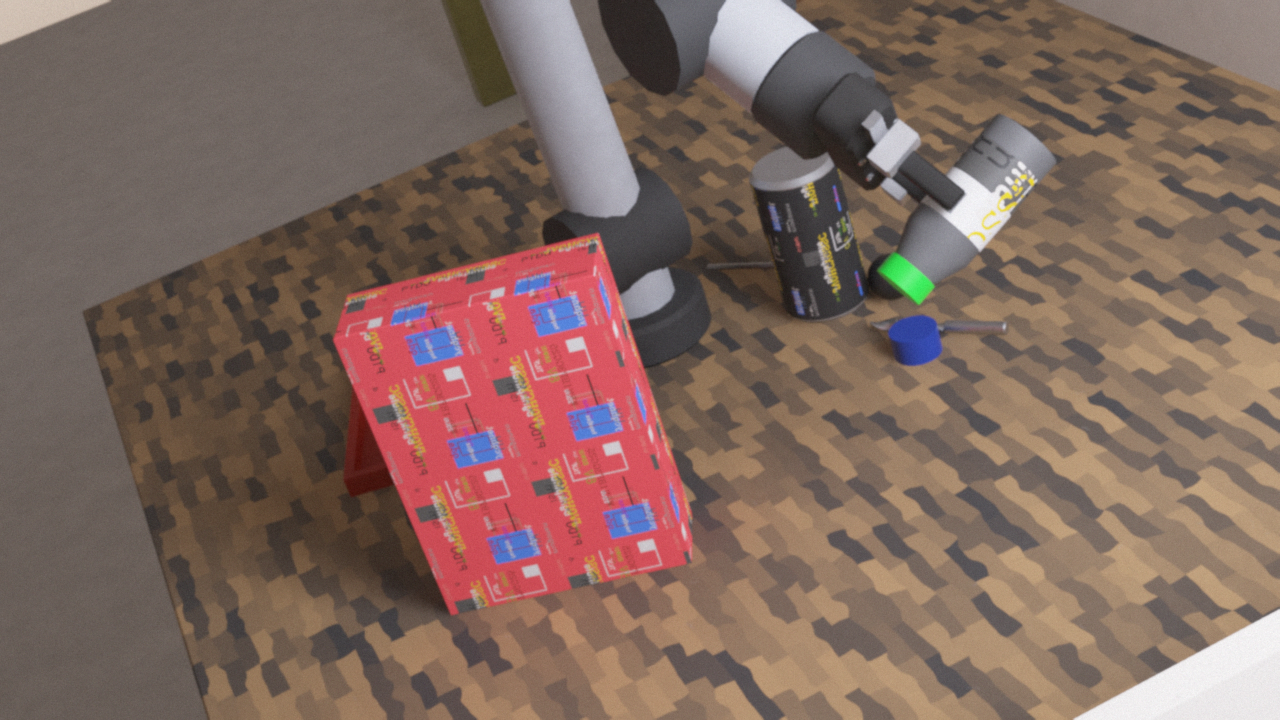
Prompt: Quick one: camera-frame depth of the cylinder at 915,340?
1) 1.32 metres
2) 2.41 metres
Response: 1

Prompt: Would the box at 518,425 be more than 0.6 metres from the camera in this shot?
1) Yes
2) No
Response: 1

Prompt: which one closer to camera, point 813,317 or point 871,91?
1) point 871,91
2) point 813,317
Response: 1

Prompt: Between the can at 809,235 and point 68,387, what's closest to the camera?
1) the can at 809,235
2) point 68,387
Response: 1

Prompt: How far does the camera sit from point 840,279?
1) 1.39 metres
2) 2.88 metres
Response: 1

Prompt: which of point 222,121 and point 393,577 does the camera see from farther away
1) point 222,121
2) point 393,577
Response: 1

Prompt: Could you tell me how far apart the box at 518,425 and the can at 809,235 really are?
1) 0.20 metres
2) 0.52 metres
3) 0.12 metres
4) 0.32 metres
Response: 4

